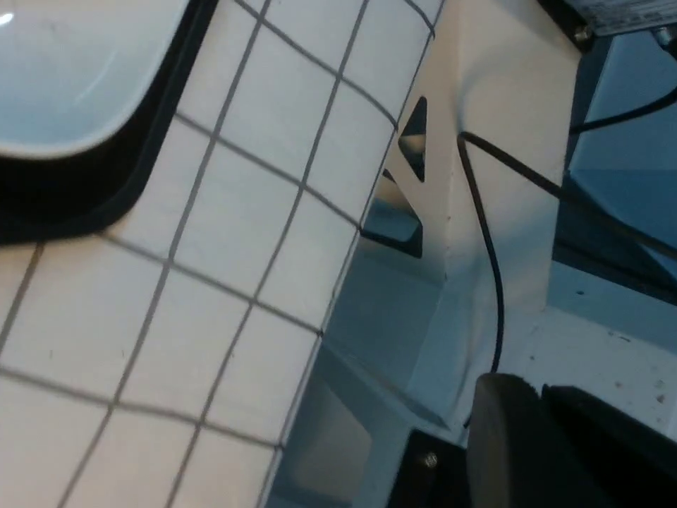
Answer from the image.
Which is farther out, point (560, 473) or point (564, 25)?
Point (564, 25)
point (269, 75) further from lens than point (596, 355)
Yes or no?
No
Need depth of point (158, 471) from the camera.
0.222 m
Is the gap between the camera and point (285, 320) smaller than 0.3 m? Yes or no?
Yes
